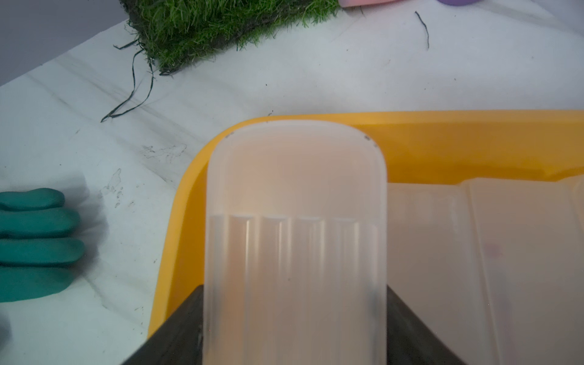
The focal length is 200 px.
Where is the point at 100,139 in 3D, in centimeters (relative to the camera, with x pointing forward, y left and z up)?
(20.2, 18.6, 3.6)

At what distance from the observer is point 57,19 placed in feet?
0.742

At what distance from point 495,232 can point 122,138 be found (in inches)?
12.72

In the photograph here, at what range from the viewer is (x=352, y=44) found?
221 millimetres

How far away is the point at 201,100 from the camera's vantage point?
0.210m

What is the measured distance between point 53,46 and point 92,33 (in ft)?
0.146

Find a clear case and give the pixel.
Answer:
(294, 189)

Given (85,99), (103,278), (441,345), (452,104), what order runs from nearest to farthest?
(441,345), (103,278), (452,104), (85,99)

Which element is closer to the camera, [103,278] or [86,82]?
[103,278]

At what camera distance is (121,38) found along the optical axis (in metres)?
0.238

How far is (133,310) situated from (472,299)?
9.64 inches

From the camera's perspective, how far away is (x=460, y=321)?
0.131m

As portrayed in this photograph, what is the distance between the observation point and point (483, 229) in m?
0.144

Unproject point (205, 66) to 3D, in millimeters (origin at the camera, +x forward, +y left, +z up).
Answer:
(222, 90, 113)

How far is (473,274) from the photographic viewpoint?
0.138 meters

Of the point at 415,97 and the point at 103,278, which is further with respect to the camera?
the point at 415,97

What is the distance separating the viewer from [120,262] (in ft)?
0.557

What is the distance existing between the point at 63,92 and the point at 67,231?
15.4 centimetres
